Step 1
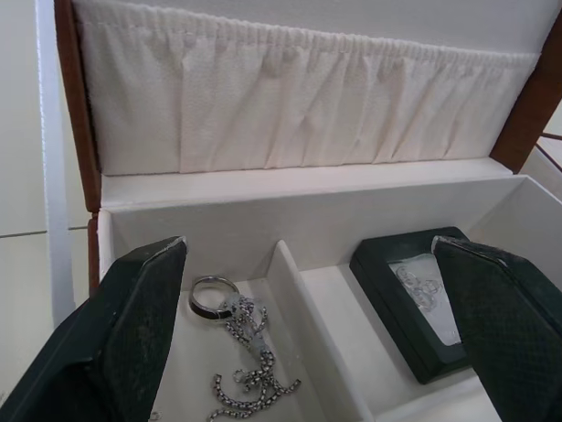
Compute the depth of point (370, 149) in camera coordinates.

18 cm

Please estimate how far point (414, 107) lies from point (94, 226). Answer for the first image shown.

15 cm

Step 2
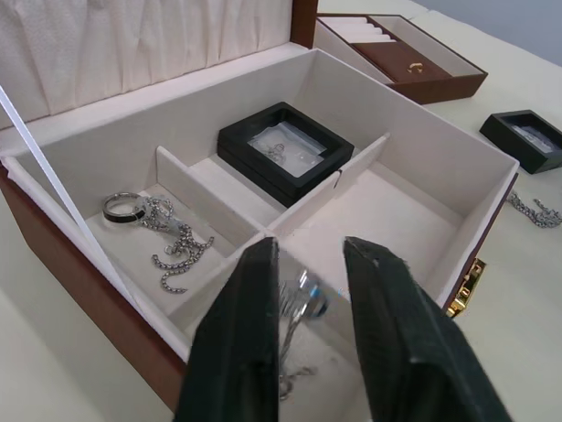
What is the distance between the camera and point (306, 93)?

29 cm

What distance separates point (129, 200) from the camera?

20 cm

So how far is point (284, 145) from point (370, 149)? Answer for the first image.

5 cm

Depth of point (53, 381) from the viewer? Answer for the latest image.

14 cm

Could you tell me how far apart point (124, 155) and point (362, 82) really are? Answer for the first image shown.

11 cm

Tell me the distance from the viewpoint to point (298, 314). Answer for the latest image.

18 cm

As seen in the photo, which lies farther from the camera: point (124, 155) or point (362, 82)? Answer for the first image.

Point (362, 82)

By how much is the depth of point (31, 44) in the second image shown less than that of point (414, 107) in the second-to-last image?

3 cm

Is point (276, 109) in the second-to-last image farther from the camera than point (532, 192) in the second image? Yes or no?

No

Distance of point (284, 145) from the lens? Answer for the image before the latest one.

16 cm

